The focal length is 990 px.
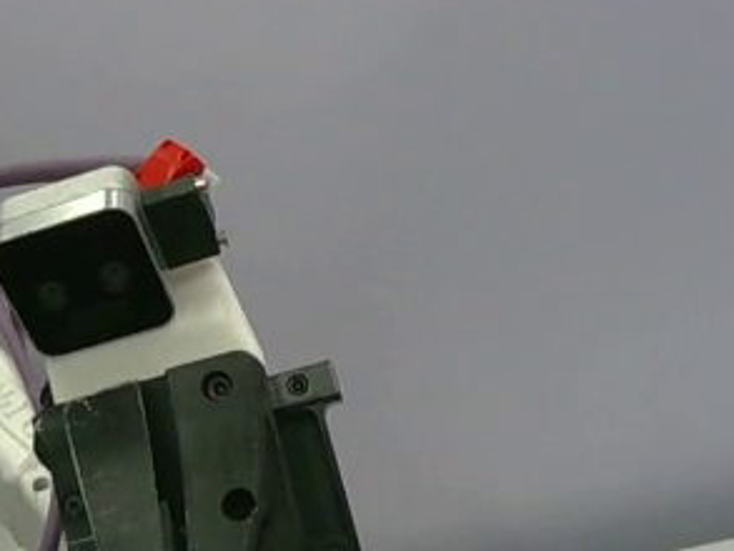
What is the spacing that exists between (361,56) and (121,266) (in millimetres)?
451

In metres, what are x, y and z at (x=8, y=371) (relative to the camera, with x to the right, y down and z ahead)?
(-0.165, 0.044, 0.437)

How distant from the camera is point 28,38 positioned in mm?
649

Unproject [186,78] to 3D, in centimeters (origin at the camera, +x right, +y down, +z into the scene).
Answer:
(-12.2, -13.2, 66.9)

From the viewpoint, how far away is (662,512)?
0.82 m

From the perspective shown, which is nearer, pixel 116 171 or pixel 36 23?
pixel 116 171

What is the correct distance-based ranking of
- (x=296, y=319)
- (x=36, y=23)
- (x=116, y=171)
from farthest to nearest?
(x=296, y=319) > (x=36, y=23) > (x=116, y=171)

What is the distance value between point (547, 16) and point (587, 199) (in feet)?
0.43

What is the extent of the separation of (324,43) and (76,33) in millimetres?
164

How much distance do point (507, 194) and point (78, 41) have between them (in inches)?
12.26

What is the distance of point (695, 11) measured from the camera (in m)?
0.69

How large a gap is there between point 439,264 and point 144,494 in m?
0.53

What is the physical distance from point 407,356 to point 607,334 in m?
0.15

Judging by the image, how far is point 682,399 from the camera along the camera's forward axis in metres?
0.79

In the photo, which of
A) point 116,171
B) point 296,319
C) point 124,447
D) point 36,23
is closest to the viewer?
point 124,447

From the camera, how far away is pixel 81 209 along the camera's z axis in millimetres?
242

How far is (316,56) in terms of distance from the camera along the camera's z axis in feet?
2.20

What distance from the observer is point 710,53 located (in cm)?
69.5

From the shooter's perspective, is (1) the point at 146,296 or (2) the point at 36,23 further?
(2) the point at 36,23

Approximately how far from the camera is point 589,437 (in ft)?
2.60

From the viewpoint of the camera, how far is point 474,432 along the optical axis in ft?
2.57

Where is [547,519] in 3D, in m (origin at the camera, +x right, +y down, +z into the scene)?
(0.146, 0.201, 0.815)
